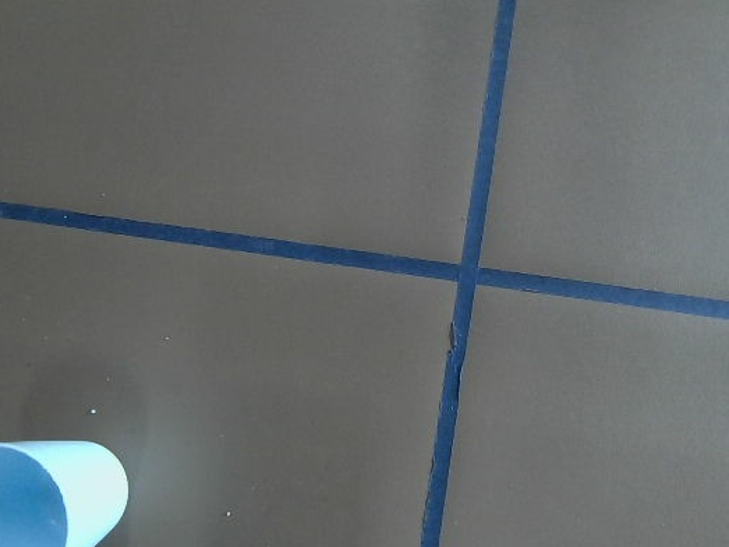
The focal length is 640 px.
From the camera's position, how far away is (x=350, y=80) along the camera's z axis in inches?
15.34

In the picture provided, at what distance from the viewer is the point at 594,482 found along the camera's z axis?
0.35m

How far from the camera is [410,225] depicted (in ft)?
1.24

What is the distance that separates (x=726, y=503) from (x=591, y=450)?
0.08m

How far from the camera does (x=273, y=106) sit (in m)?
0.39

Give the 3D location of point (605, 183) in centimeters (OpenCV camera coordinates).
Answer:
(13.9, -5.2, 37.0)

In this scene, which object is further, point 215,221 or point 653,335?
point 215,221

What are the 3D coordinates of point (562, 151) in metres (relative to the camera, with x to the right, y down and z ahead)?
(0.115, -0.071, 0.374)

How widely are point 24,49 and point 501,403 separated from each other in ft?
1.19

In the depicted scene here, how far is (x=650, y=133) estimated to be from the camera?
371 millimetres

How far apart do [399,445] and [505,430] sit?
6.0 centimetres

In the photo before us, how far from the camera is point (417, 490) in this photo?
1.181ft

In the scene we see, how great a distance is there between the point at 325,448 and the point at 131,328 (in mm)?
135

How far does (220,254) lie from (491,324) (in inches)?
6.45

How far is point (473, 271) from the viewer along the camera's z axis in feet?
1.22

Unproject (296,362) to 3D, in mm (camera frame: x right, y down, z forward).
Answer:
(-40, 51, 374)

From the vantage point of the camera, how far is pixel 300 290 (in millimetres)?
378

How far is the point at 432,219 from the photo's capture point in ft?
1.23

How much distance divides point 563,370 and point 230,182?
22.3cm
